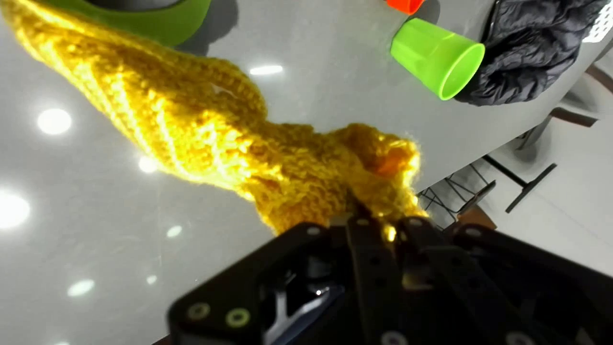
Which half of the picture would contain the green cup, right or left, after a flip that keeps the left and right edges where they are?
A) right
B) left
A)
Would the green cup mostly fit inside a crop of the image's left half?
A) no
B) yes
A)
